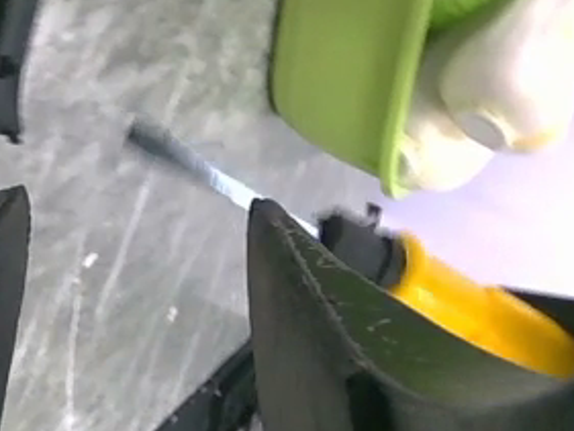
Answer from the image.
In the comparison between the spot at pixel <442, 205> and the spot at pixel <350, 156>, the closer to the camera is the spot at pixel <350, 156>.
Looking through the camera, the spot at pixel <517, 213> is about 0.81 m away.
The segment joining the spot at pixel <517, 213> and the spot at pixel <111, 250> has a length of 0.56 m.
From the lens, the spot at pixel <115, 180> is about 0.31 m away.
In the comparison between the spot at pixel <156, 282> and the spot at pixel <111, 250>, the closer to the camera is the spot at pixel <111, 250>.
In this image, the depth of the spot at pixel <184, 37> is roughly 0.33 m.
